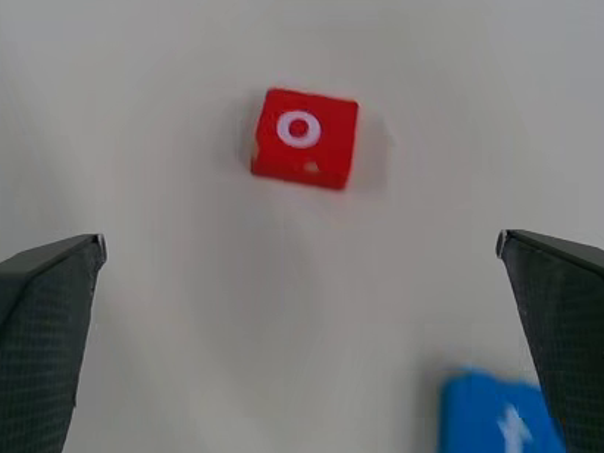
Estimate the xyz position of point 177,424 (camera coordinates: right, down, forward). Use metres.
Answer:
(-0.032, 0.051, 0.149)

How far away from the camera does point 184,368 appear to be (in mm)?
158

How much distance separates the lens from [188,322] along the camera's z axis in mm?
166

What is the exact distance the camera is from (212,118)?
0.655 feet

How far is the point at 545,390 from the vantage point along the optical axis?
9.2cm

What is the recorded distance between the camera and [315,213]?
0.186 meters

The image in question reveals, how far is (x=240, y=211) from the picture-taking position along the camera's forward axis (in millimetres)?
184

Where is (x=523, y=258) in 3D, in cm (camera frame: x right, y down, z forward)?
(3.7, 0.5, 9.8)

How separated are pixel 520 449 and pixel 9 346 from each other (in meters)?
0.124

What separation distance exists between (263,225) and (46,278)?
0.353ft

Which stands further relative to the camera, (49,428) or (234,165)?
(234,165)

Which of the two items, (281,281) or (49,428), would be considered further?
(281,281)

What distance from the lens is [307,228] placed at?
18.3cm

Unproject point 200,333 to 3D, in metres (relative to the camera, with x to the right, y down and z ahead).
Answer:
(-0.029, 0.030, 0.165)

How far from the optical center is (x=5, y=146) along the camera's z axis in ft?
0.615

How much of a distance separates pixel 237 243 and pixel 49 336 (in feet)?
0.337

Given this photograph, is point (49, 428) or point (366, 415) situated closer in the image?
point (49, 428)

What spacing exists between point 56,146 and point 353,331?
0.114 meters

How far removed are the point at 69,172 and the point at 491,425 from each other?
0.475 feet

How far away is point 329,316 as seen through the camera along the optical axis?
0.562 ft
